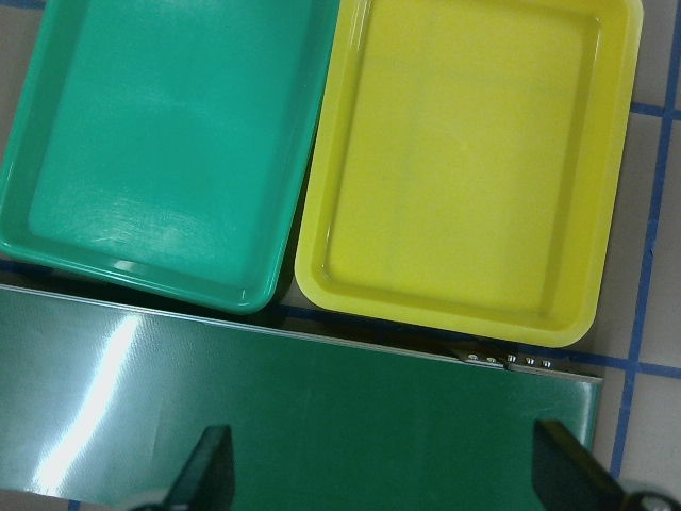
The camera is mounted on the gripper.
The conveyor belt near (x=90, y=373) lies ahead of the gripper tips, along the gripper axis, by 21.2cm.
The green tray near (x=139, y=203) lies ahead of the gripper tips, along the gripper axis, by 29.5cm.
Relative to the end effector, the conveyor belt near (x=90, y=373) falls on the left.
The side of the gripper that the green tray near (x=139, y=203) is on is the left.
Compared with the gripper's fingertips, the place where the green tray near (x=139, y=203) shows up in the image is higher.
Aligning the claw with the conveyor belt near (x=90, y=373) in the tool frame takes 20.5cm left and 5.6cm down.
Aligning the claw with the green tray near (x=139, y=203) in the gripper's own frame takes 19.5cm left and 7.2cm up.
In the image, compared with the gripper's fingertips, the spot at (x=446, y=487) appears lower.
